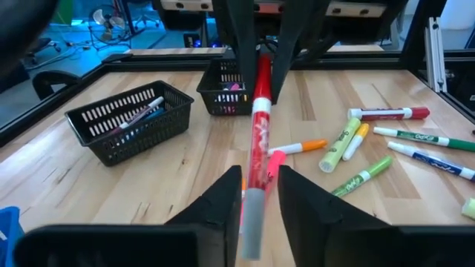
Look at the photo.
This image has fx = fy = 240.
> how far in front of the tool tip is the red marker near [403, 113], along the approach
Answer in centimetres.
About 26.0 cm
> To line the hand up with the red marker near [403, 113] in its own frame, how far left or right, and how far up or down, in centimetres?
24.1 cm to the right and 3.8 cm down
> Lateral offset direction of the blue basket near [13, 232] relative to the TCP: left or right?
Left
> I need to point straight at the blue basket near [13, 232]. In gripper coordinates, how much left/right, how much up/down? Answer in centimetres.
18.5 cm to the left and 7.8 cm down
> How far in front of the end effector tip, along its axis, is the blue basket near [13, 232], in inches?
About 2.0 in
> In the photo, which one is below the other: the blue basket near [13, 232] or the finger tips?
The blue basket near [13, 232]
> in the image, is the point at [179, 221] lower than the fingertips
Yes
